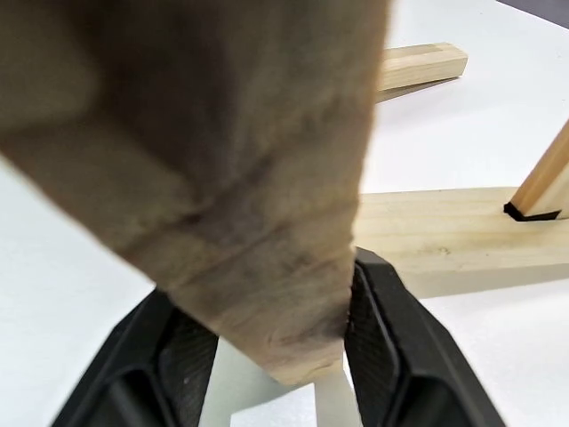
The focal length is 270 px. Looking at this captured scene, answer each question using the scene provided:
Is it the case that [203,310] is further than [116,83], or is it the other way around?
[203,310]

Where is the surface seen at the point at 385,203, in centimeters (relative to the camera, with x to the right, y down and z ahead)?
(5.5, -1.5, 14.6)

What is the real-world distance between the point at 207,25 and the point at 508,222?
15.9cm

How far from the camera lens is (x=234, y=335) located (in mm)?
64

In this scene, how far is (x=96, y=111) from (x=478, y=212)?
0.163 metres

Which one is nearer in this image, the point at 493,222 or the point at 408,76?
the point at 493,222

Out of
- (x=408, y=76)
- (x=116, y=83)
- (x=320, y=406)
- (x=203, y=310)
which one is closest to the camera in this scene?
(x=116, y=83)

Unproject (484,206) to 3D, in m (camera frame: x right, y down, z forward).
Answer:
(0.105, -0.012, 0.141)

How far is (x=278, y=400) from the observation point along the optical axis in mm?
105

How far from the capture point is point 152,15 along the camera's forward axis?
33 mm

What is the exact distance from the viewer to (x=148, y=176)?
0.040 meters

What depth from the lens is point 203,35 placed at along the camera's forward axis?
0.034m

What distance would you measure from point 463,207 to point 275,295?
0.129 metres

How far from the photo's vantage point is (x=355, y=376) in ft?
0.243

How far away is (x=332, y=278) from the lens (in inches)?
2.40

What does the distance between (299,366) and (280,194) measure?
6.9 centimetres

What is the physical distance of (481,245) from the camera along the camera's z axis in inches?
5.03

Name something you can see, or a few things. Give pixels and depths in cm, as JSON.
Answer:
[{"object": "thin crossbar", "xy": [540, 177], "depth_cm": 12.3}]
